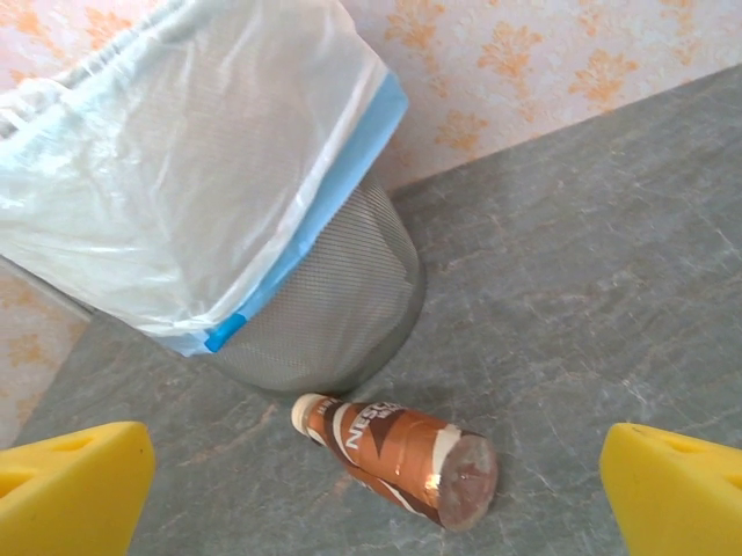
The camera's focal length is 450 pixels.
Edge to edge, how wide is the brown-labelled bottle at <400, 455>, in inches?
About 2.0 in, judging by the image.
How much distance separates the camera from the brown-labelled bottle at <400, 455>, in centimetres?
The camera is 25.3 cm from the brown-labelled bottle at <400, 455>.
